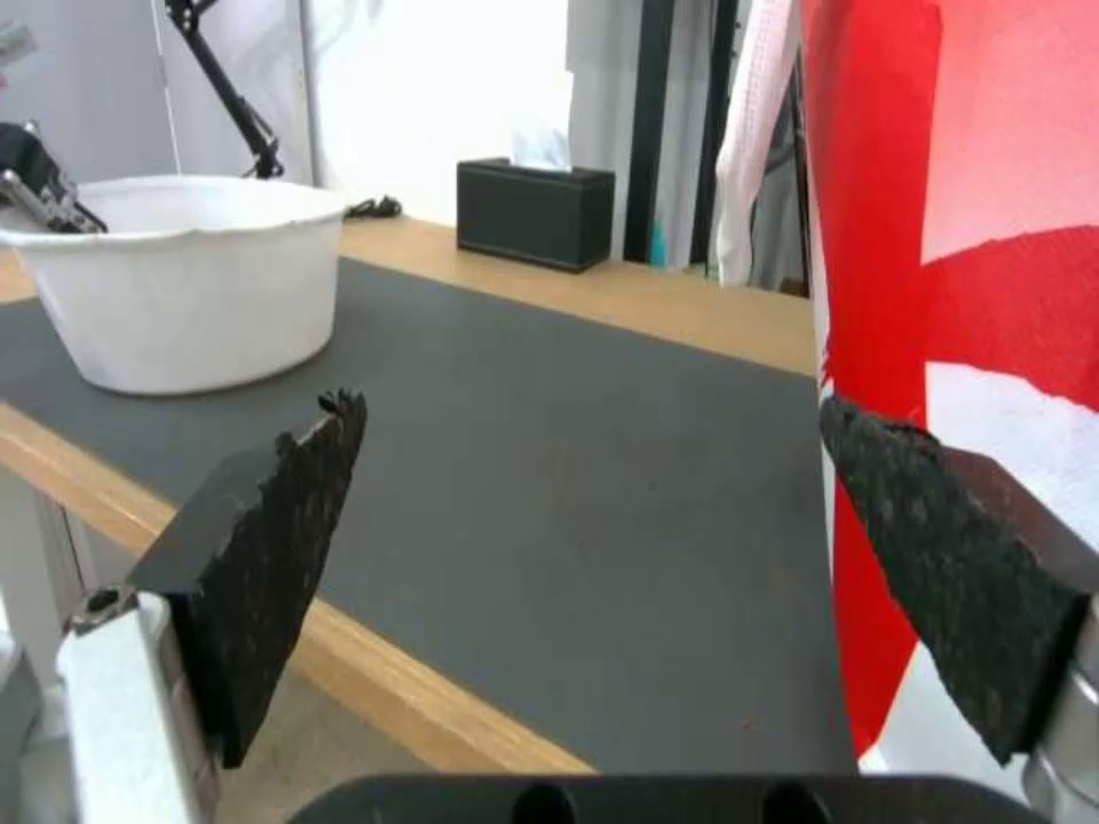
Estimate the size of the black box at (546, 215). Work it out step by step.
Real span ≈ 22.1 cm
Edge pixels: (458, 204), (611, 224)
Apparent span = sqrt((611 - 458)^2 + (224 - 204)^2) = 154 px
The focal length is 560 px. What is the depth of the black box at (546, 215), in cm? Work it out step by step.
Depth = focal length * real span / apparent span = 560 * 22.1 / 154 = 80.4 cm
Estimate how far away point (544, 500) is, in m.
0.344
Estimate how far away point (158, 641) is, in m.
0.068
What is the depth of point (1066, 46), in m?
0.129
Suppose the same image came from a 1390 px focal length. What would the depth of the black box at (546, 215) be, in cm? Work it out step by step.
Depth = focal length * real span / apparent span = 1390 * 22.1 / 154 = 199.5 cm
